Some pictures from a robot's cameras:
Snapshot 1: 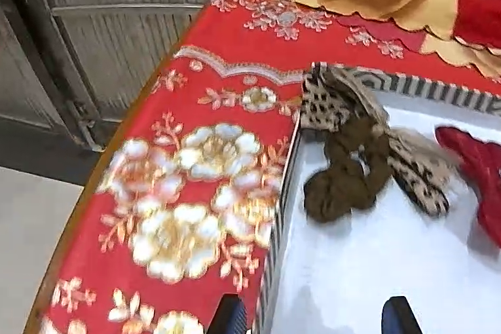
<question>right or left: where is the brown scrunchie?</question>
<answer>right</answer>
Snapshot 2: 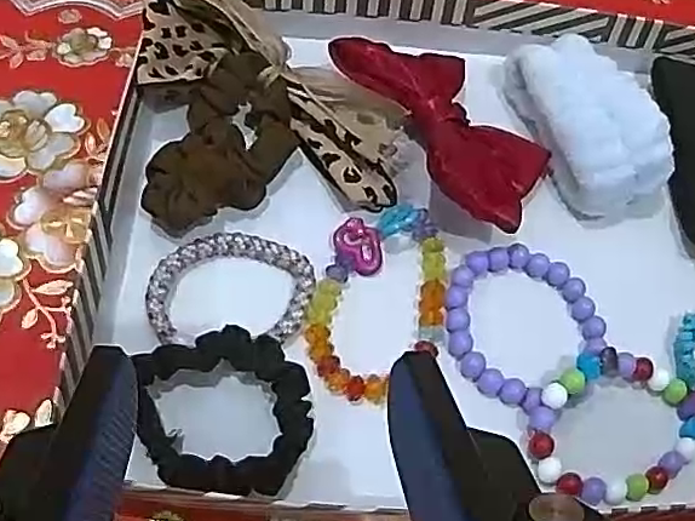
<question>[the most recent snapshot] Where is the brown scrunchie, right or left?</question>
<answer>left</answer>
